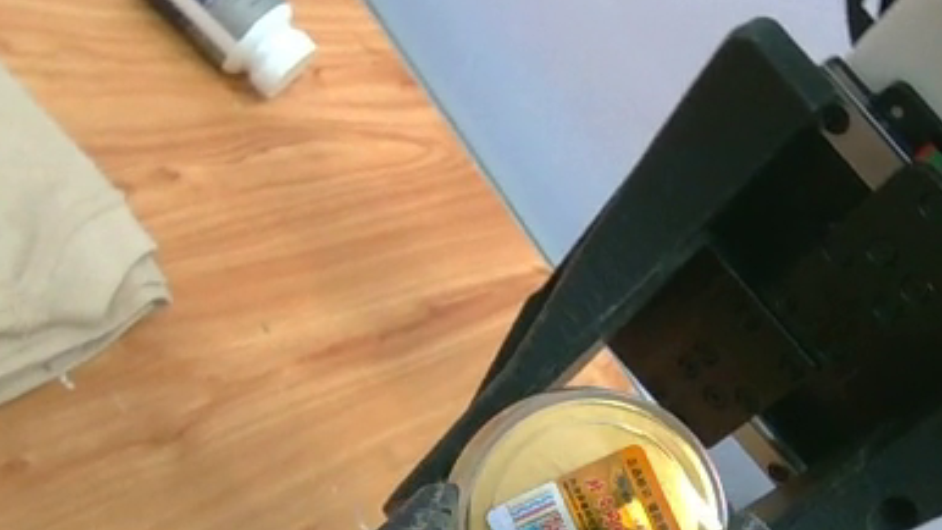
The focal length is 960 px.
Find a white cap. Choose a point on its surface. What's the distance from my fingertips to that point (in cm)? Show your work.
Where the fingertips would meet: pixel (593, 528), depth ≈ 14.9 cm
White cap: pixel (281, 52), depth ≈ 51.2 cm
Forward = object depth - fingertip depth = 51.2 - 14.9 = 36.3 cm
Right of the fingertips ≈ -17.0 cm
Down from the fingertips ≈ -21.1 cm
Total distance = √(forward² + right² + down²) = √(36.3² + (-17.0)² + (-21.1)²) = 45.3 cm
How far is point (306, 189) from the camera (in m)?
0.53
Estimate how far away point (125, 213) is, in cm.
38.7
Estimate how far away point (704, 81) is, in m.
0.18
